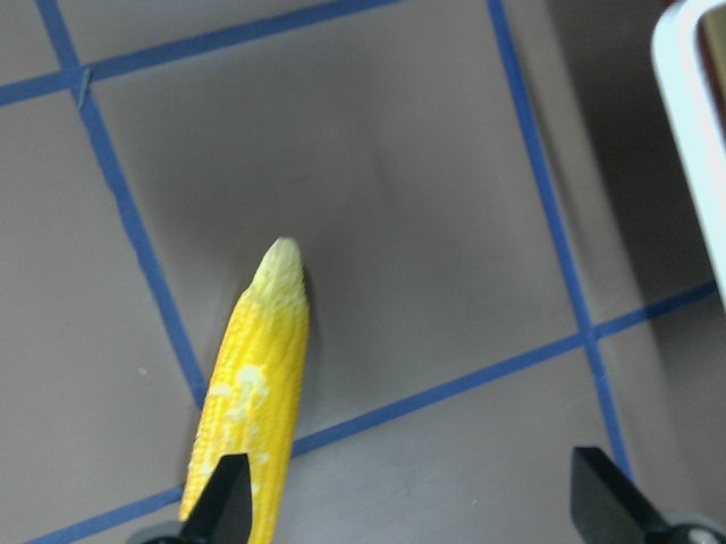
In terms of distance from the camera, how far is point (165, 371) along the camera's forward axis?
0.991ft

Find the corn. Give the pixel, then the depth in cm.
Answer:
[255, 398], 26.8 cm

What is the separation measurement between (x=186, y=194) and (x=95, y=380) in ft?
0.38

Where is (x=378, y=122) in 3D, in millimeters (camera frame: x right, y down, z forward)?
(7, -89, 310)

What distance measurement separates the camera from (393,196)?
0.32m

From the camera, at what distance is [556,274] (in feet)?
1.11

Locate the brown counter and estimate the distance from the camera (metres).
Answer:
(431, 227), 0.321 metres

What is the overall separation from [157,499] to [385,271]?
0.623 ft

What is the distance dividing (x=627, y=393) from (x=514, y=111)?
205 mm

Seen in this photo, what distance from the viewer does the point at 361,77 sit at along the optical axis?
305 mm

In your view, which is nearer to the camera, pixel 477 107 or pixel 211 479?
pixel 211 479

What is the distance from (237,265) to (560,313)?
20.7cm

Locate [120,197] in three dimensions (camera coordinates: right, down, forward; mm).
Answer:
(-134, -42, 288)

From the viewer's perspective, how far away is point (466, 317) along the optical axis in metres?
0.33

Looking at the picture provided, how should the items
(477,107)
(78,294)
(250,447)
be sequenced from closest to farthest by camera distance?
(250,447) < (78,294) < (477,107)

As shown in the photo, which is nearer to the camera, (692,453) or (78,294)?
(78,294)

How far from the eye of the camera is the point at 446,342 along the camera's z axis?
0.33 meters

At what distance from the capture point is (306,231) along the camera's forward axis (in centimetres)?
30.8

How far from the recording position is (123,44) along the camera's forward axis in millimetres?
281
